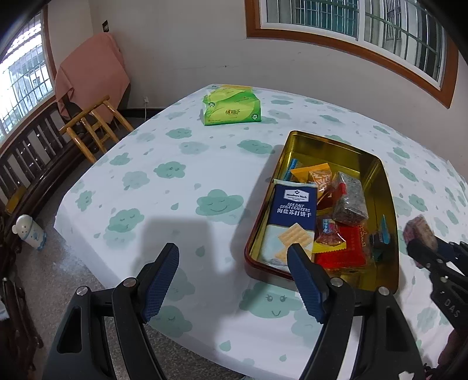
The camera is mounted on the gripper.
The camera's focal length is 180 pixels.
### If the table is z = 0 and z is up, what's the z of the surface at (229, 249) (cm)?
Its height is 0.0cm.

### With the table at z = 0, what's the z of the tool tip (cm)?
The drop is 7.8cm.

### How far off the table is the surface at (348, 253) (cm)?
Its height is 3.0cm.

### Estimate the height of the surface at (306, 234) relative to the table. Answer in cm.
It's 3.9cm up.

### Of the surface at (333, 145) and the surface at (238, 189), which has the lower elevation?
It's the surface at (238, 189).

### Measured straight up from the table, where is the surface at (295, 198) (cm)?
It's 4.0cm up.

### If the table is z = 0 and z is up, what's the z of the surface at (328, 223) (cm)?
Its height is 3.9cm.

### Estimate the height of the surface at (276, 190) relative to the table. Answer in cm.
Its height is 3.7cm.

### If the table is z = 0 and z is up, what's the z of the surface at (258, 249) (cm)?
It's 2.8cm up.

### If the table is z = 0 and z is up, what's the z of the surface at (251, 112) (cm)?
It's 2.8cm up.

